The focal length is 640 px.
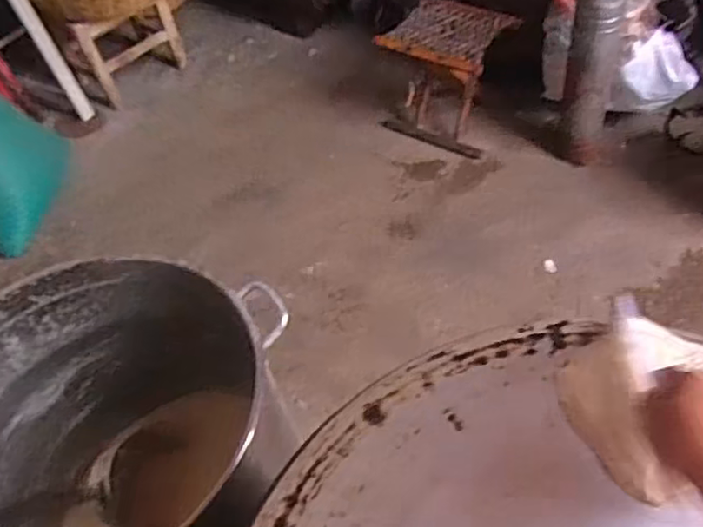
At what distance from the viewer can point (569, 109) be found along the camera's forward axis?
167.7 centimetres

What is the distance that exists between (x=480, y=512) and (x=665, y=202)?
4.618 feet

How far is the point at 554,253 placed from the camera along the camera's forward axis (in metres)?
1.543

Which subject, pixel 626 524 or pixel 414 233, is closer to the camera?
pixel 626 524

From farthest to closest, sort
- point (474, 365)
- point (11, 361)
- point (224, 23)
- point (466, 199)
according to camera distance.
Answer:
point (224, 23) > point (466, 199) > point (11, 361) > point (474, 365)

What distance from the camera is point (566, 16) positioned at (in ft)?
5.490

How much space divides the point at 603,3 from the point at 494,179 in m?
0.514

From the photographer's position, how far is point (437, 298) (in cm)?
156.6

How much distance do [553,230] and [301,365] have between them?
714 millimetres

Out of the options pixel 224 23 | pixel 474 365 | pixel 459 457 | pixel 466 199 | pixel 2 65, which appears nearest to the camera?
pixel 459 457

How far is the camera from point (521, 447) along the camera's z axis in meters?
0.548

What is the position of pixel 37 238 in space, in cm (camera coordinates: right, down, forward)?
(-81.1, -6.2, 181.0)

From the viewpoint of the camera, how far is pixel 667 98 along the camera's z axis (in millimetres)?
1671

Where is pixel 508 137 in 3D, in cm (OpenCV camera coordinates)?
(46.9, -36.9, 184.8)

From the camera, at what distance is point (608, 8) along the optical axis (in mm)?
1462

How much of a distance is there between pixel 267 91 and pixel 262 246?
0.713 m

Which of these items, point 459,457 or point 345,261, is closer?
point 459,457

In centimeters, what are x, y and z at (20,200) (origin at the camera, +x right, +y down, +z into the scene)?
(-83.0, -15.5, 176.3)

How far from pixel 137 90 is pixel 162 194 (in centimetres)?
45.6

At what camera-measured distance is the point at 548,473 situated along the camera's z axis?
52.7 cm

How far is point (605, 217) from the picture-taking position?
5.261 feet

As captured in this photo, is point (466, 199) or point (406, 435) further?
point (466, 199)

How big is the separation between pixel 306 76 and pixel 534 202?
952mm
